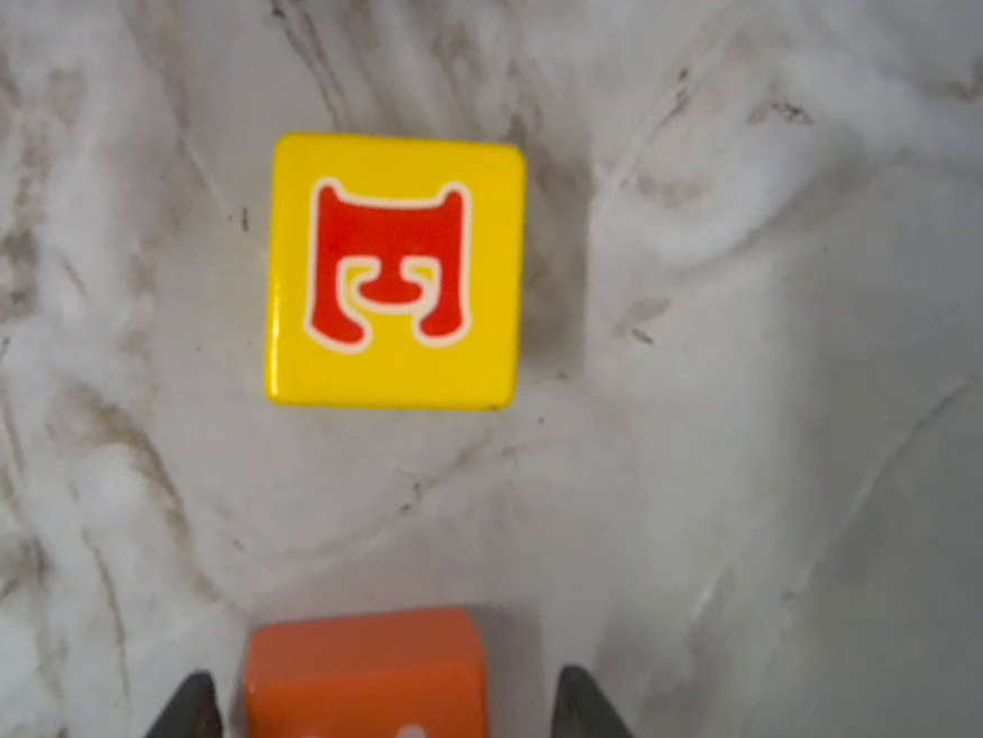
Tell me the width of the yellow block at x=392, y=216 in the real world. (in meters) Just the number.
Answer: 0.028
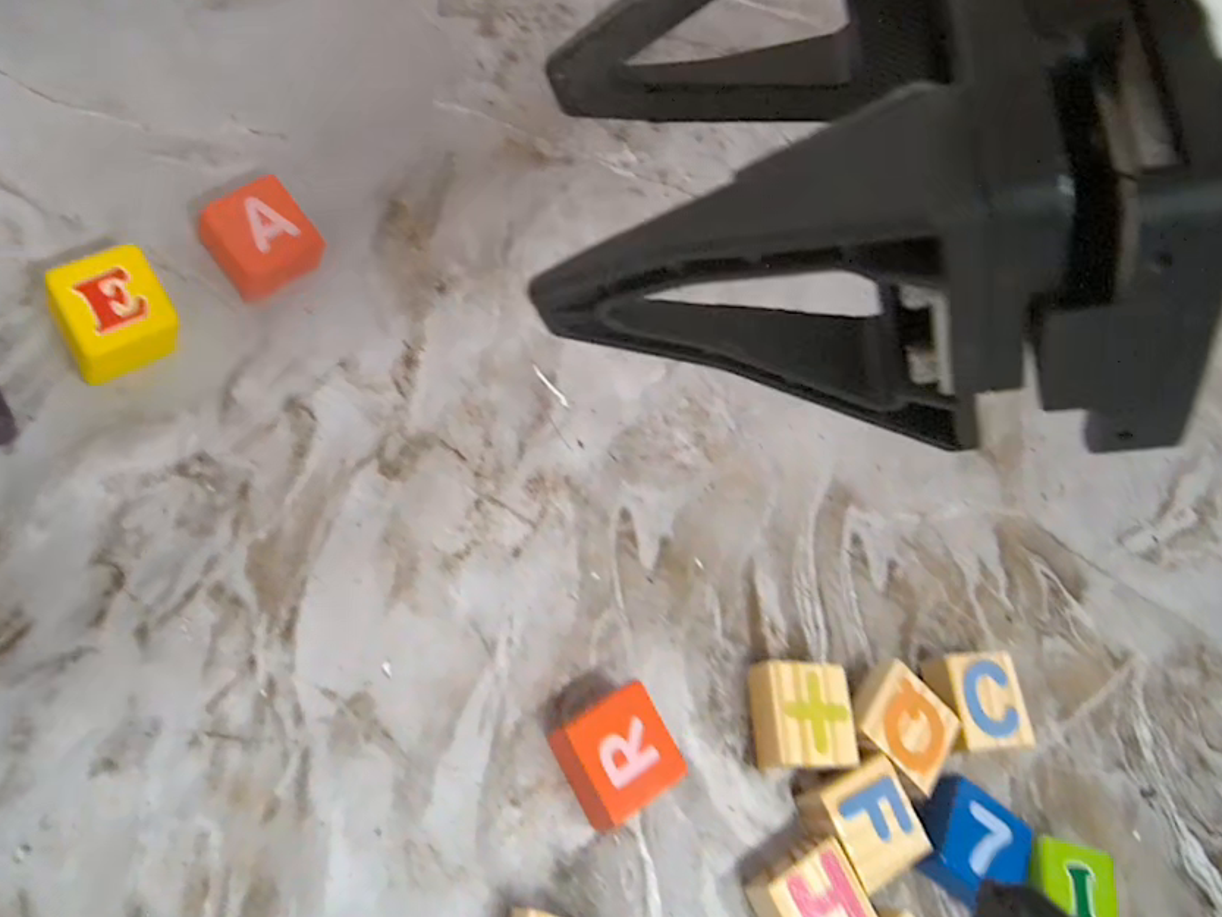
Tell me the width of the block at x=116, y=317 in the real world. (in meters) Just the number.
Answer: 0.030
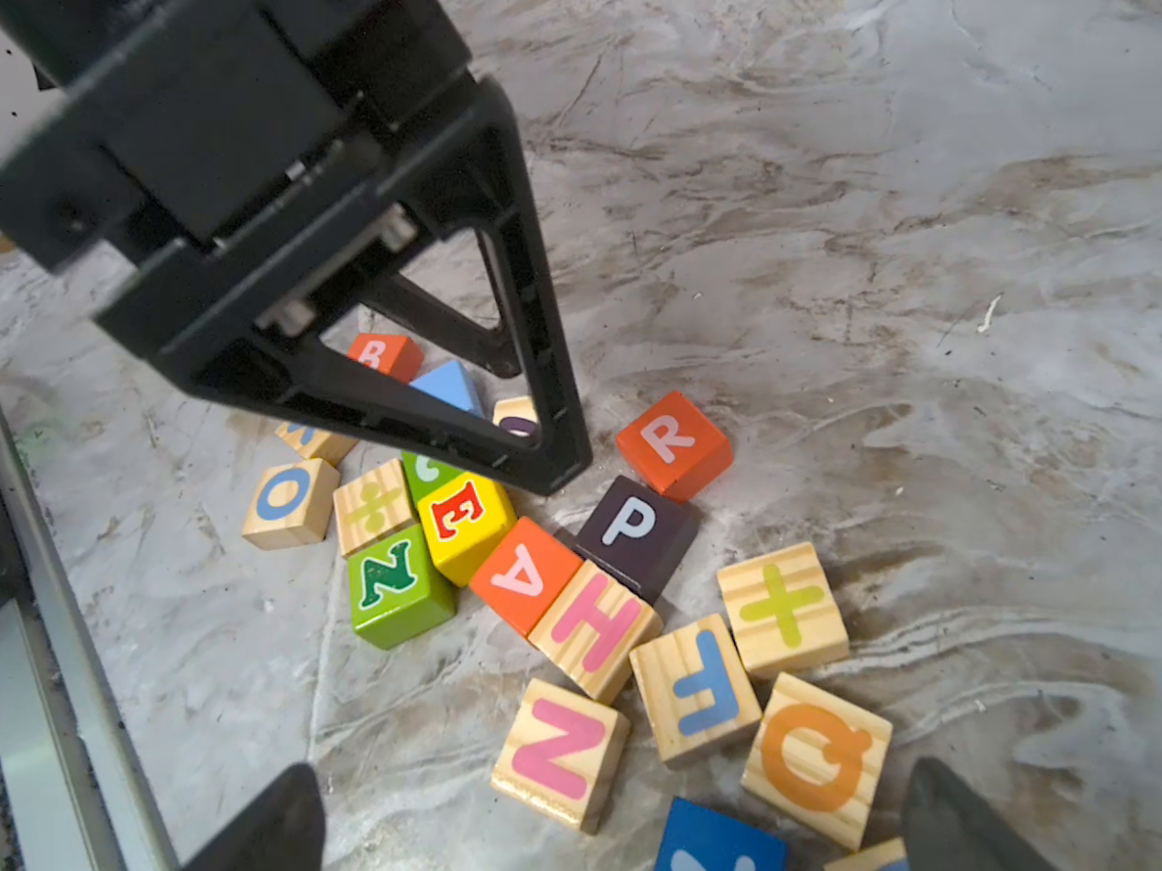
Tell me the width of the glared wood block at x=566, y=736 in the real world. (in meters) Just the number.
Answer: 0.032
